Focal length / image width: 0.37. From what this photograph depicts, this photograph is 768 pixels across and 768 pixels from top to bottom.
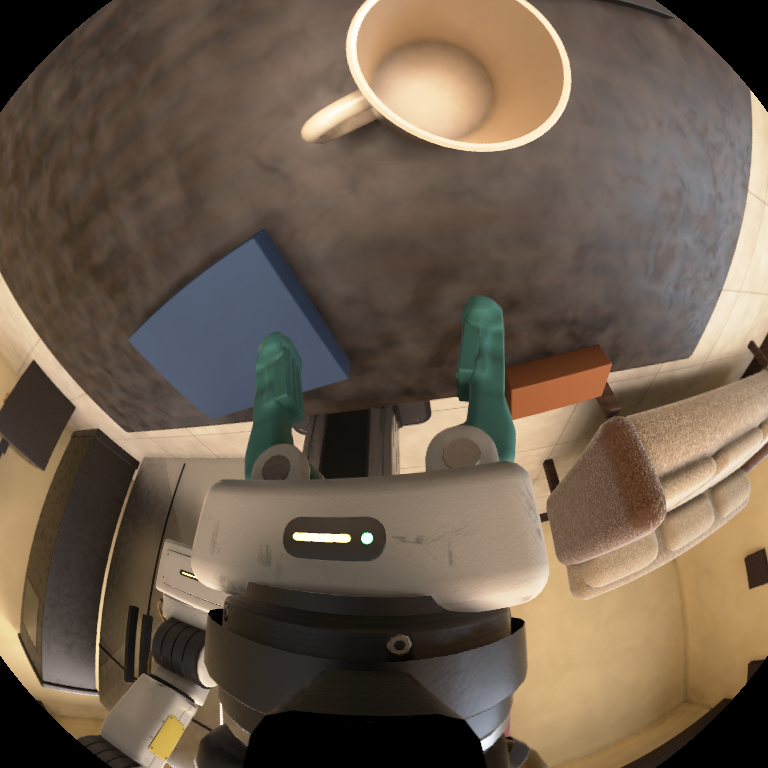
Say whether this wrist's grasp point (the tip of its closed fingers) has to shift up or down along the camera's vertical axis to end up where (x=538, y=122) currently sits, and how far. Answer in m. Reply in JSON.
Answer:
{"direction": "up", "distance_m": 0.087}

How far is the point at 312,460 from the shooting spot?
62.1 centimetres

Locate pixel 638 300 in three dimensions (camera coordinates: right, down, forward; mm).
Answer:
(286, -94, 218)

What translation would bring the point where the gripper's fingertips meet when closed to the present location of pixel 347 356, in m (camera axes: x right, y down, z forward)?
(-0.034, -0.006, 0.171)

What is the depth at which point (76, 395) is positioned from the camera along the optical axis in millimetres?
1118

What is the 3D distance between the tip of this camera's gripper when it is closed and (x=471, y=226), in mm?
140

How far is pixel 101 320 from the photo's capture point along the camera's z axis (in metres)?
0.234

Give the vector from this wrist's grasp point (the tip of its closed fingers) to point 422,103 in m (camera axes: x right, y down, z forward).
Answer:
(0.028, -0.158, -0.004)

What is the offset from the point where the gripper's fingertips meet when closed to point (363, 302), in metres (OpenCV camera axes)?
(-0.015, -0.049, 0.123)

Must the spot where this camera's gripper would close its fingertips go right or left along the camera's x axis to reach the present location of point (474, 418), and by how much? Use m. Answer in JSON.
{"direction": "right", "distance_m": 0.028}

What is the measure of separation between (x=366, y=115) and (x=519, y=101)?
8.7cm

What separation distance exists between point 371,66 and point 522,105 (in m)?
0.086

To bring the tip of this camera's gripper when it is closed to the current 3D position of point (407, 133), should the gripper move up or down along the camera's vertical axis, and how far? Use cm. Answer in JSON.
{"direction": "up", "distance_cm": 8.1}

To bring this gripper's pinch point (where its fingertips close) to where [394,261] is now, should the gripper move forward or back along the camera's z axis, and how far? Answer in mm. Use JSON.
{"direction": "forward", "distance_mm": 94}

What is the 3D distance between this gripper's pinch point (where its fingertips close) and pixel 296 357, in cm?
3.7

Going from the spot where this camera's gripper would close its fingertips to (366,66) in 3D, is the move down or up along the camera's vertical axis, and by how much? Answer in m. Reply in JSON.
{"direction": "up", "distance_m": 0.136}

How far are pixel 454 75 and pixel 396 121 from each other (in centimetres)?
11.0

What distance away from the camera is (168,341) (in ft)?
0.777

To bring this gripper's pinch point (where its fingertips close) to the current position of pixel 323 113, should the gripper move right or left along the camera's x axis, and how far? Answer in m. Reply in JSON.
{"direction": "left", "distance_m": 0.022}

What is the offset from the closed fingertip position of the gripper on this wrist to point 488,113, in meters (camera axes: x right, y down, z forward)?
(0.073, -0.157, -0.003)
